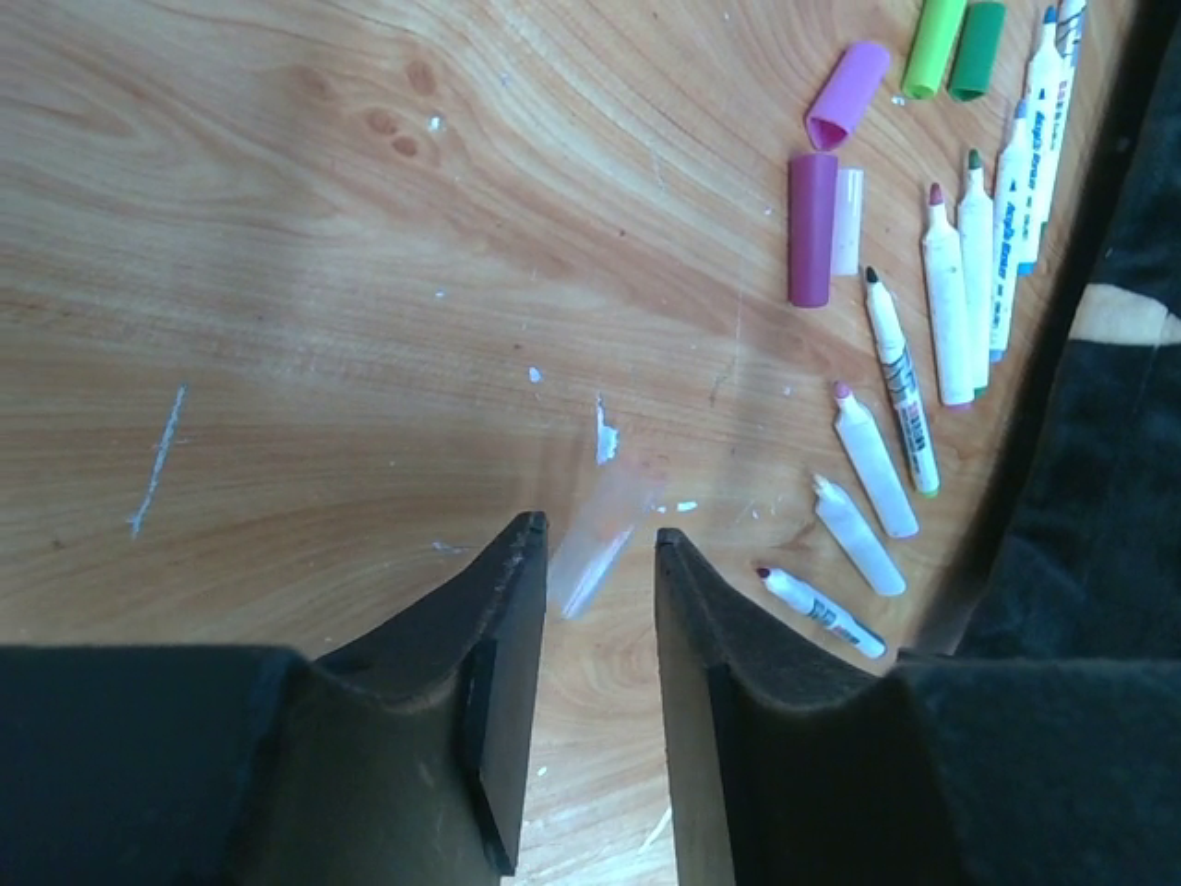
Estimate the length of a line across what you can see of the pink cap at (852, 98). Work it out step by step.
Real span ≈ 1.3 cm
Endpoints: (826, 83), (867, 108)
Span in the image = √((867 - 826)² + (108 - 83)²) = 48 px
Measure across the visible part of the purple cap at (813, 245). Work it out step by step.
Real span ≈ 4.1 cm
Endpoints: (813, 154), (813, 307)
Span in the image = 307 - 154 = 153 px
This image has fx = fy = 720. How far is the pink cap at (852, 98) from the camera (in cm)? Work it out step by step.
Distance from the camera = focal length · real span / span in the image = 720 · 1.3 / 48 = 19.5 cm
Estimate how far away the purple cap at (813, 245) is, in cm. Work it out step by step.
Distance from the camera = focal length · real span / span in the image = 720 · 4.1 / 153 = 19.3 cm
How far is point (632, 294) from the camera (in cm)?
16.5
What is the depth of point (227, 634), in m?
0.117
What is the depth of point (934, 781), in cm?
3.2
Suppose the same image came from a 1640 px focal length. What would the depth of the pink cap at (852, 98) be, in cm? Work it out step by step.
Distance from the camera = focal length · real span / span in the image = 1640 · 1.3 / 48 = 44.4 cm
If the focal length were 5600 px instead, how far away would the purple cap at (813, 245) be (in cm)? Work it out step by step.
Distance from the camera = focal length · real span / span in the image = 5600 · 4.1 / 153 = 150.1 cm
